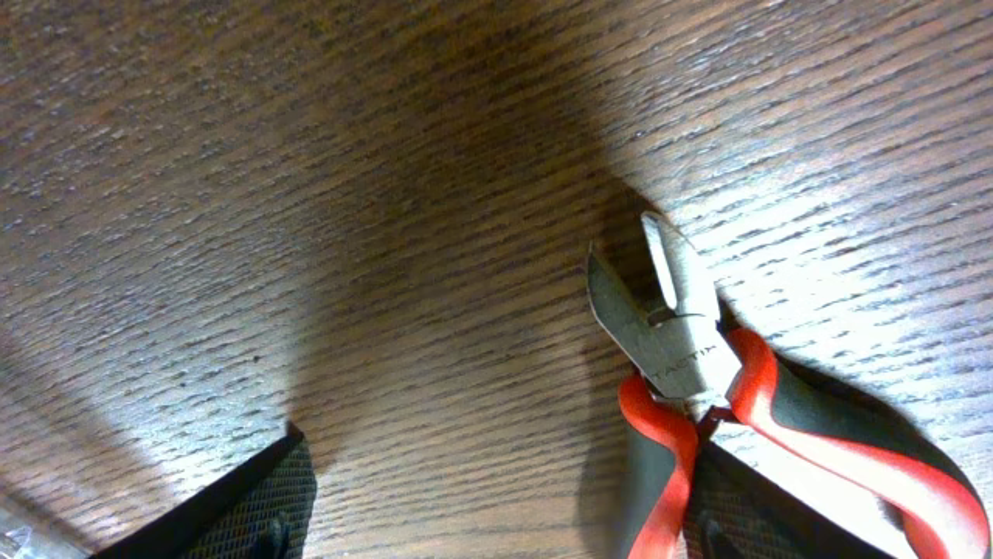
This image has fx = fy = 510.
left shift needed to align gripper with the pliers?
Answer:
No.
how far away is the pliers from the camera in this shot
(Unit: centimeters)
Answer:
7.6
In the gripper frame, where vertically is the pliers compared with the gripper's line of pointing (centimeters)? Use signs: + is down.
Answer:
-2.6
